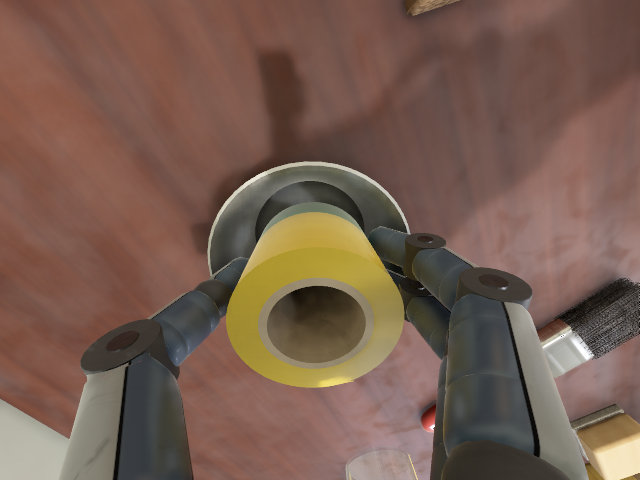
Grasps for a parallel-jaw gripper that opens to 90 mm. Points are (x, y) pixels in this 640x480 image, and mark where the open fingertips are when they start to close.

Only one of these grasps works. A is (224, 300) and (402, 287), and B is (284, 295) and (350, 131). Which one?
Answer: A

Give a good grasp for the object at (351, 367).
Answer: [[222, 286], [403, 273]]

